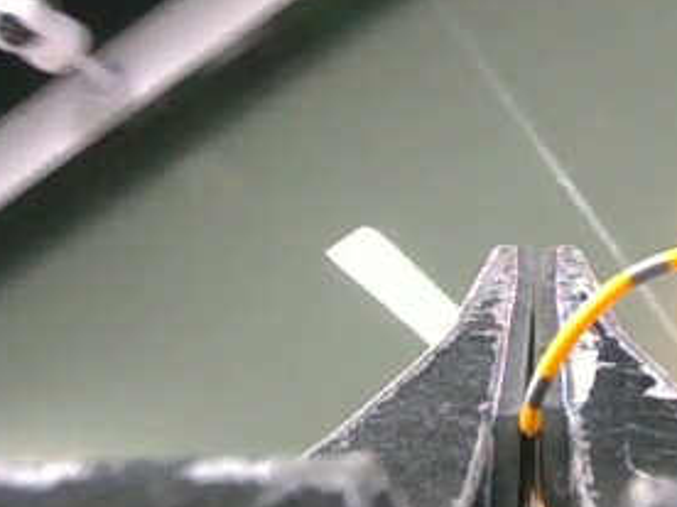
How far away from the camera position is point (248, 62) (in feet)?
4.383

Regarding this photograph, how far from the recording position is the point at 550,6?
3.807 feet

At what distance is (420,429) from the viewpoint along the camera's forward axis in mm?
87

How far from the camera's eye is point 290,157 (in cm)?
124.2

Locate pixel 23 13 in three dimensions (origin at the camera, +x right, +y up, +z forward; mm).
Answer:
(-338, 267, 1230)

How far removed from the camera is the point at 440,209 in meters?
1.123

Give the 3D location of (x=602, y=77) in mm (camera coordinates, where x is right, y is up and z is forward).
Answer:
(280, 187, 1093)

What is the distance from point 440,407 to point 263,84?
48.89 inches

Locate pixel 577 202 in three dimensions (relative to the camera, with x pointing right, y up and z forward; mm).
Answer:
(241, 51, 1047)

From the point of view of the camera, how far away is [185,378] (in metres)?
1.191

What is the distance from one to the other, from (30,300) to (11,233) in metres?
0.104

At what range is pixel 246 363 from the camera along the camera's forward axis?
3.813 feet

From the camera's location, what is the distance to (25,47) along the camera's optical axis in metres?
1.257

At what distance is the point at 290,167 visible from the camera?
123.8 cm
